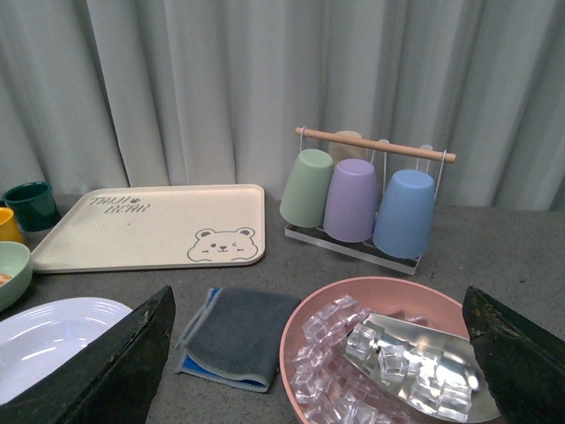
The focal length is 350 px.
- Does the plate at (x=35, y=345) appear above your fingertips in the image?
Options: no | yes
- no
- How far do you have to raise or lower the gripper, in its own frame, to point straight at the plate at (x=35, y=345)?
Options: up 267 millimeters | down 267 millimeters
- down 267 millimeters
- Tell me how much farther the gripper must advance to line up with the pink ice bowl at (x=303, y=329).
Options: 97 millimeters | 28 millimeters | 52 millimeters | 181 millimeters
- 181 millimeters
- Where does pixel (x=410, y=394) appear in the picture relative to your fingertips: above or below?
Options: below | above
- below
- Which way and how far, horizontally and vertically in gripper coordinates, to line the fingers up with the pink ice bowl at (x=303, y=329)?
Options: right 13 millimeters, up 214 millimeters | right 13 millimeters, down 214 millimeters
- right 13 millimeters, down 214 millimeters
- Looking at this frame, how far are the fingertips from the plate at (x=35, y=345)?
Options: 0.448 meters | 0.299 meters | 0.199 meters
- 0.448 meters
